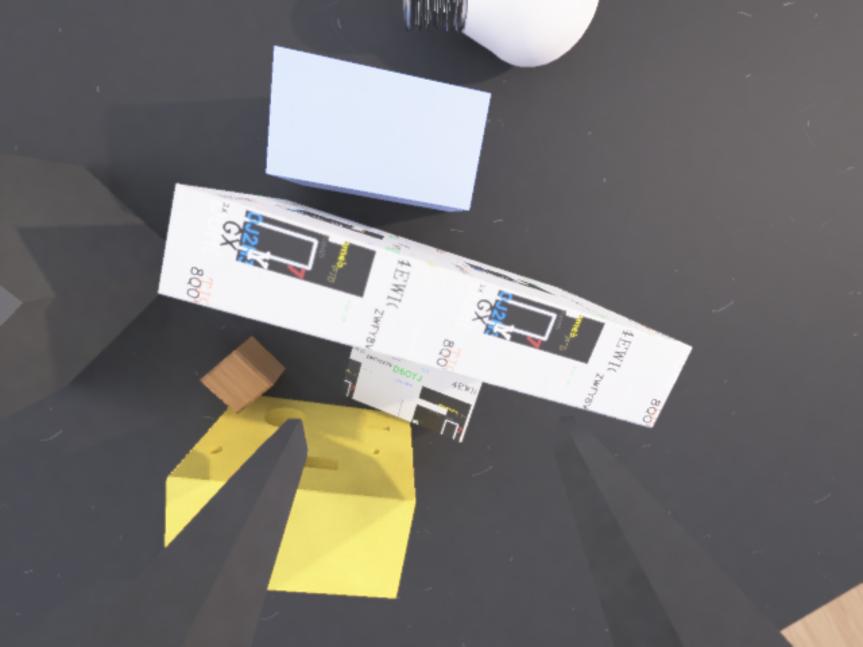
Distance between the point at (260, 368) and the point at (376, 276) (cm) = 13
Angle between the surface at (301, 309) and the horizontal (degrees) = 0
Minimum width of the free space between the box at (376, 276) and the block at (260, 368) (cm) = 5
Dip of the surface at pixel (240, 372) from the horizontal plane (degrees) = 0
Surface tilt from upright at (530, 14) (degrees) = 48
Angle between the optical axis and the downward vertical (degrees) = 16
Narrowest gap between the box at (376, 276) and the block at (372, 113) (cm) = 1
